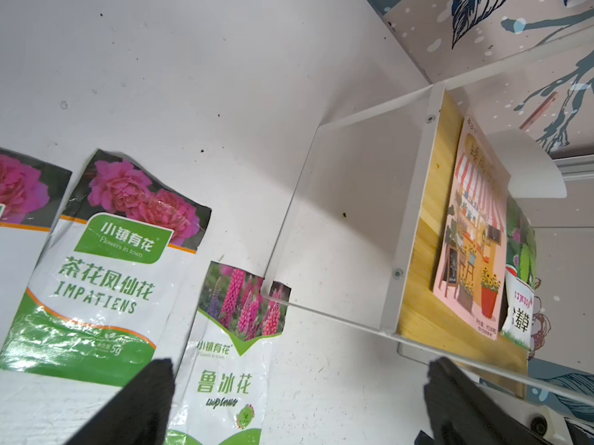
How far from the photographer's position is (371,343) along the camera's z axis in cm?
44.2

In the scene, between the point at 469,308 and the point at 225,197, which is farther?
the point at 225,197

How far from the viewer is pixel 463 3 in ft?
1.557

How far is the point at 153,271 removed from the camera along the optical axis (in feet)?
0.835

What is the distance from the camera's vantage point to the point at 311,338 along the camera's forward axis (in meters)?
0.369

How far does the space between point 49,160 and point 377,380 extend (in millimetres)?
450

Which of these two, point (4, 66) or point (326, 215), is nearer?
point (4, 66)

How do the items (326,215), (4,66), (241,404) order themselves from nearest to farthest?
(4,66), (241,404), (326,215)

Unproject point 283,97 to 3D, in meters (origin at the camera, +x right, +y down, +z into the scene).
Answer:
(-0.016, -0.138, 0.345)

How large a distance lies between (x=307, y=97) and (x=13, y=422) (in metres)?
0.370

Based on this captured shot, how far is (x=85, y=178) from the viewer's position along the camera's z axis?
22.4 cm

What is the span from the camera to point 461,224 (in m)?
0.261

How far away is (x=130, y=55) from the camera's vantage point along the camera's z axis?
24.4cm

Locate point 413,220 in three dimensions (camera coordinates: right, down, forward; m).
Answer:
(0.085, -0.002, 0.220)

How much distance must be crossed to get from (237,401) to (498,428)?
11.13 inches

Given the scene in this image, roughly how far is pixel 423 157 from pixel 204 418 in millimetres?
283

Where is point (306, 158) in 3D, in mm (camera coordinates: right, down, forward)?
(11, -75, 367)

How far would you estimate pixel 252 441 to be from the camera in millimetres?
316

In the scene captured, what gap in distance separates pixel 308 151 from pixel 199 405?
270 millimetres

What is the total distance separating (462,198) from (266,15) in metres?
0.279

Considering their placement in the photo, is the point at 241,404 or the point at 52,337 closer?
the point at 52,337

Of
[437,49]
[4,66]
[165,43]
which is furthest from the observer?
[437,49]

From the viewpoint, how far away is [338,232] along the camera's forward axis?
402 millimetres
